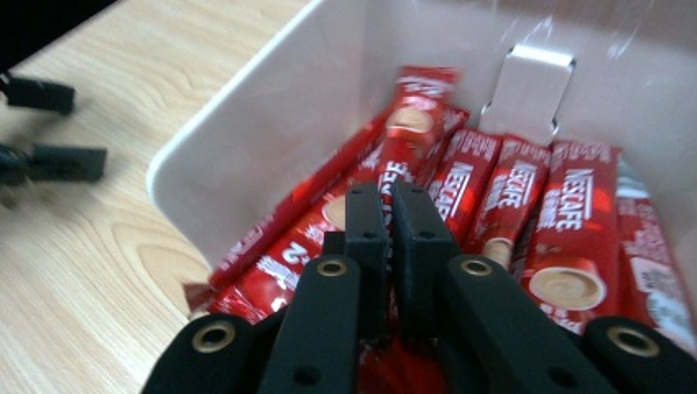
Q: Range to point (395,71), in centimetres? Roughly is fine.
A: 17 centimetres
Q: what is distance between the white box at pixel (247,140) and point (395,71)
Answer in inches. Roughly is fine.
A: 4 inches
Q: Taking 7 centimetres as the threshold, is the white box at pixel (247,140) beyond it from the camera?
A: yes
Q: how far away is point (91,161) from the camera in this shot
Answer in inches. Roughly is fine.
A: 9 inches
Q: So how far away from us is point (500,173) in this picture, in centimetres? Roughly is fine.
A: 14 centimetres
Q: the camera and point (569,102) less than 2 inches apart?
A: no
